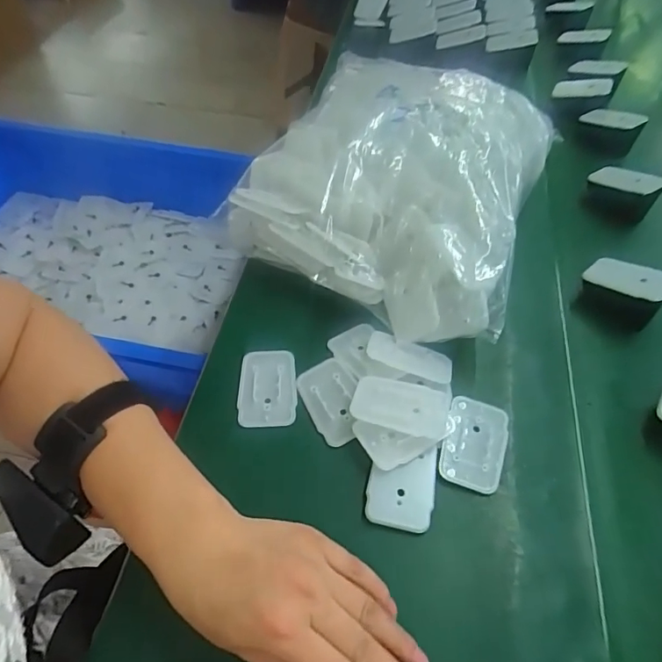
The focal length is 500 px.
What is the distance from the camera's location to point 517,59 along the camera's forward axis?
0.66 meters

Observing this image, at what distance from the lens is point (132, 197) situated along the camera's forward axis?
0.82 meters

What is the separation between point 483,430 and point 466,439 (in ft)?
0.05

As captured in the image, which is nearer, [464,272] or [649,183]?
[464,272]

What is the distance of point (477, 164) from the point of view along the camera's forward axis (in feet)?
1.36

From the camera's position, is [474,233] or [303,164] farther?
[303,164]

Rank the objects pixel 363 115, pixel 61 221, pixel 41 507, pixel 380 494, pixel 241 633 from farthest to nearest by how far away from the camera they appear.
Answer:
pixel 61 221, pixel 363 115, pixel 380 494, pixel 41 507, pixel 241 633

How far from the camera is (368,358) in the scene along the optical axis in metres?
0.39

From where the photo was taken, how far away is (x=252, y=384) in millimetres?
392

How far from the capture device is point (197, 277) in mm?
759

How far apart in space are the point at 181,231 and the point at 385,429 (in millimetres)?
580

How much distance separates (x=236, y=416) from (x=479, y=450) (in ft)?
0.59

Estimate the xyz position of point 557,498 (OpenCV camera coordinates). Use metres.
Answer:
(0.155, 0.114, 0.340)

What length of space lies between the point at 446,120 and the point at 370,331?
0.20m

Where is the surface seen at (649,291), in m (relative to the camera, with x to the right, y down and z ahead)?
(0.263, -0.032, 0.411)

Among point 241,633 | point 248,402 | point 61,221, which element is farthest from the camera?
point 61,221

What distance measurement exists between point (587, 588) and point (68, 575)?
0.33 m

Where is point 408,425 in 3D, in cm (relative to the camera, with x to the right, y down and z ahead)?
(5.5, 6.7, 35.2)

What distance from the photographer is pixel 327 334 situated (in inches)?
16.51

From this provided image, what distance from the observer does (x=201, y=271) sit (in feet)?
2.52

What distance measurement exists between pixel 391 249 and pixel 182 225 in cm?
49.6

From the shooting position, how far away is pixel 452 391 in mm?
380

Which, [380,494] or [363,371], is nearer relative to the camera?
[380,494]
